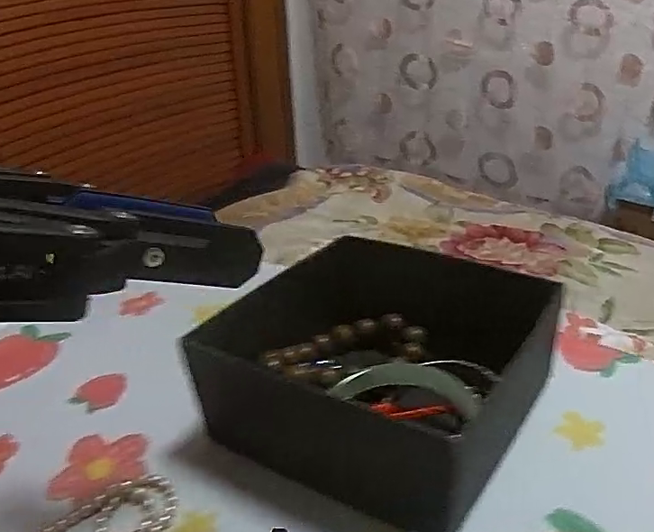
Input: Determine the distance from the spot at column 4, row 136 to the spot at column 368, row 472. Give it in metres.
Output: 0.929 m
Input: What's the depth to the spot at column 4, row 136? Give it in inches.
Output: 33.1 in
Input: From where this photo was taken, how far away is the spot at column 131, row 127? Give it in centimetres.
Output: 109.6 cm
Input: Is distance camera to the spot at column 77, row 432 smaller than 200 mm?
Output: No
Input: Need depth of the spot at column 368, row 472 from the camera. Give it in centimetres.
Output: 18.8 cm
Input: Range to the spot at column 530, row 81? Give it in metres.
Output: 1.886 m
